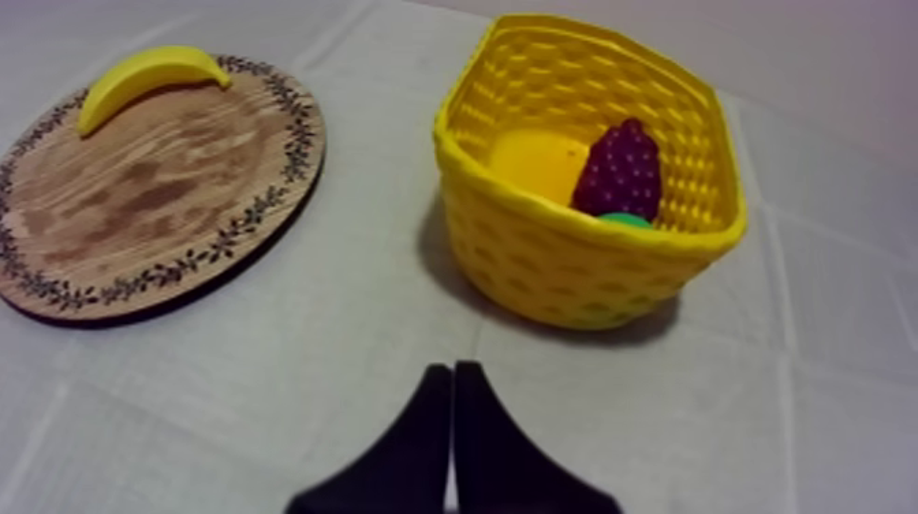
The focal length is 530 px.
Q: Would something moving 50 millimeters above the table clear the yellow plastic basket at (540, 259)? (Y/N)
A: N
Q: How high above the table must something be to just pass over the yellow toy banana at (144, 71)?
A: Its top is 39 millimeters up.
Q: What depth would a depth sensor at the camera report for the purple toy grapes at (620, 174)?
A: I'd estimate 360 millimeters.
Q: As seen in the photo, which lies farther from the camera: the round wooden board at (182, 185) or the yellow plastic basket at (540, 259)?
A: I think the round wooden board.
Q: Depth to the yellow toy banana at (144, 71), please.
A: About 390 millimeters from the camera.
